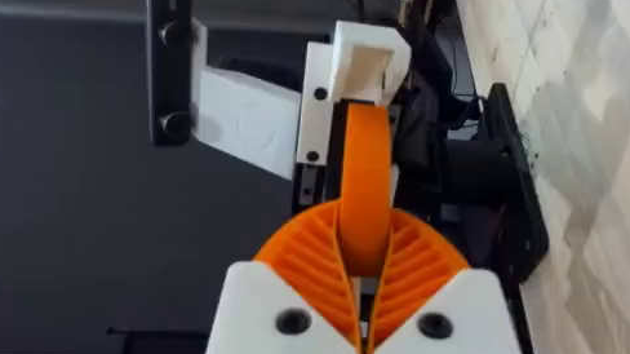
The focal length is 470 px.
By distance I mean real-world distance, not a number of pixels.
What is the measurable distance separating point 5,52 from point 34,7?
40.6 centimetres

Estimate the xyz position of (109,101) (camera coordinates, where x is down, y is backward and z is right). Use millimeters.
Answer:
(-471, -3066, -1279)

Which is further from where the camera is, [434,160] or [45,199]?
[45,199]

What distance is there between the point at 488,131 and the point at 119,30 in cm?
350.1

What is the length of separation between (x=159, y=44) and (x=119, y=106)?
293.6 centimetres

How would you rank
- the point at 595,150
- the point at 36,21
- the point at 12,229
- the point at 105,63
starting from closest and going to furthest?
the point at 595,150
the point at 12,229
the point at 105,63
the point at 36,21

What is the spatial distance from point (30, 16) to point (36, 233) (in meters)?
1.868

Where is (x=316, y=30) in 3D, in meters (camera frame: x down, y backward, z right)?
(-1.049, -3.419, 0.019)

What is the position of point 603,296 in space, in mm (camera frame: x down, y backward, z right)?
(75, -280, 180)

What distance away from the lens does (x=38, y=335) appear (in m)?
2.206

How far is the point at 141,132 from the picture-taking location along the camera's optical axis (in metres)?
2.907

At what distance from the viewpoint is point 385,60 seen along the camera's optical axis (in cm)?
23.4

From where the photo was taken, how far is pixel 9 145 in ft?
9.466

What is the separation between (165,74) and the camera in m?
0.343

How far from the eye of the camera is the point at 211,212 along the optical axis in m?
2.553

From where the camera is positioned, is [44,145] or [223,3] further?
[223,3]

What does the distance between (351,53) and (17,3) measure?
4073 millimetres

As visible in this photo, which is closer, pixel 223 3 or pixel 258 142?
pixel 258 142

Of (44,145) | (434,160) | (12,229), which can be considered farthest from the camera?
(44,145)

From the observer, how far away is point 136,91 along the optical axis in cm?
311.7

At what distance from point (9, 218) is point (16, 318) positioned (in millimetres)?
584

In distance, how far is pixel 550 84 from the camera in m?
0.373

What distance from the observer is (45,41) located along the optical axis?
11.161ft
